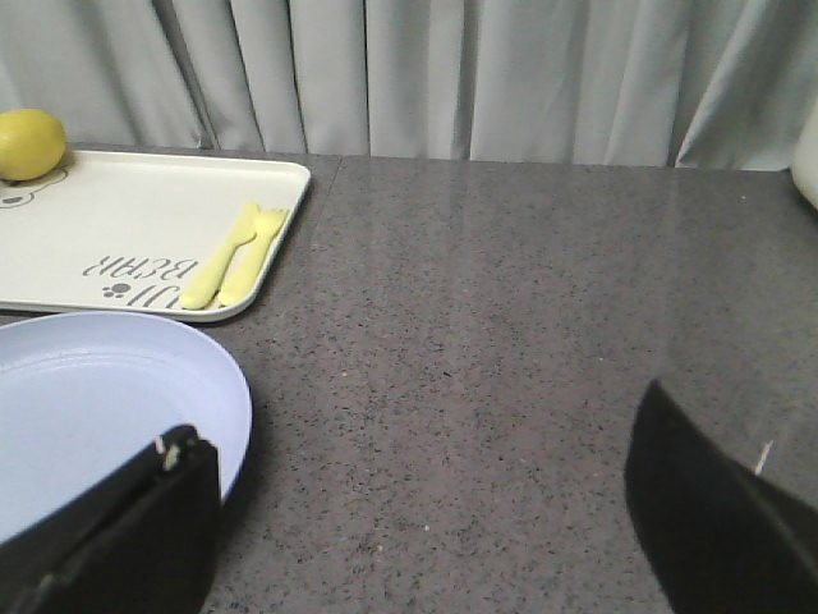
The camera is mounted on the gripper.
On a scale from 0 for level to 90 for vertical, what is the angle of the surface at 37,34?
86 degrees
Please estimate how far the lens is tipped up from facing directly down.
54 degrees
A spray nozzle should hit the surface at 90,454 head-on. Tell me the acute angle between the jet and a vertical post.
2 degrees
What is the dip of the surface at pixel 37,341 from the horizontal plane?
49 degrees
